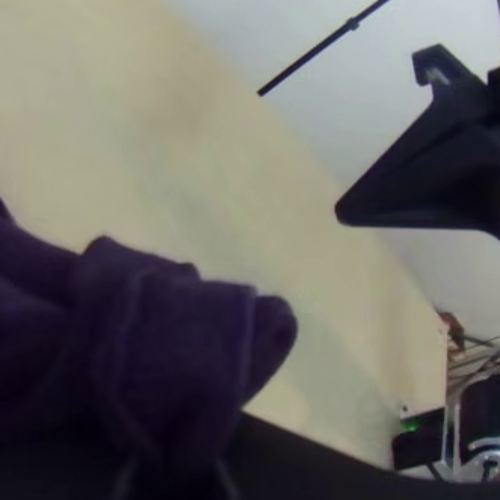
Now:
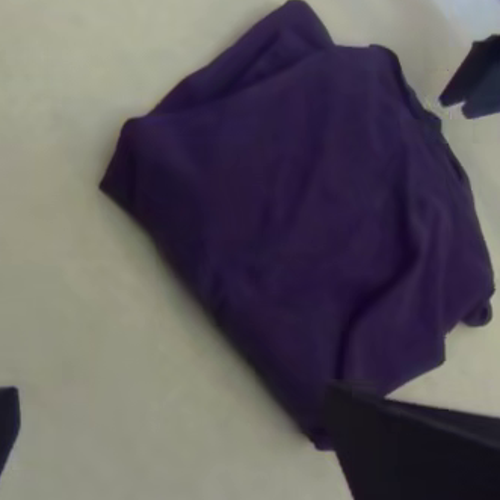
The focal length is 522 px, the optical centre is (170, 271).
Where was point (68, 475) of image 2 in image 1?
out of view
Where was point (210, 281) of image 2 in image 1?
out of view
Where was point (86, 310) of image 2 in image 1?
out of view
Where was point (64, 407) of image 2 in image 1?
out of view
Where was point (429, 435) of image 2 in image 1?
on the gripper
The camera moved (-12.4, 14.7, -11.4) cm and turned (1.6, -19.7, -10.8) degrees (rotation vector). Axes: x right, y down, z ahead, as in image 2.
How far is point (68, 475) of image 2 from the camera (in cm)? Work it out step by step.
Match in image 1: out of view, so can't triangulate
Estimated depth: about 22.3 cm
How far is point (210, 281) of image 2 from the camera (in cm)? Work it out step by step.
Match in image 1: out of view, so can't triangulate
Estimated depth: about 25.2 cm
